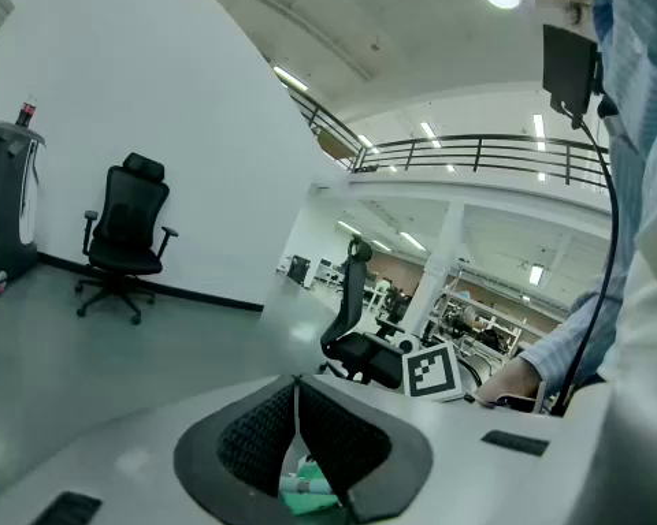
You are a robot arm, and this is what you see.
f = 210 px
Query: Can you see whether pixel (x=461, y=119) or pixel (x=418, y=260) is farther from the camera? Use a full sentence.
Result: Of pixel (x=461, y=119) and pixel (x=418, y=260), the more distant from the viewpoint is pixel (x=418, y=260).
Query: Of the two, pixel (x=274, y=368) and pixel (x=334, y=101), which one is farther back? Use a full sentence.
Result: Out of pixel (x=274, y=368) and pixel (x=334, y=101), the one further from the camera is pixel (x=334, y=101).
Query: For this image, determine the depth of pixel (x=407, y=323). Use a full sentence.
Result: From the viewpoint of this photo, pixel (x=407, y=323) is 2.65 m away.
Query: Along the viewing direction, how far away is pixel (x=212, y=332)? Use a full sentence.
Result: Pixel (x=212, y=332) sits 1.47 m from the camera.
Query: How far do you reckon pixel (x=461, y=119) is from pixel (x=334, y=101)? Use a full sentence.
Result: From pixel (x=461, y=119) to pixel (x=334, y=101) it is 3.37 m.
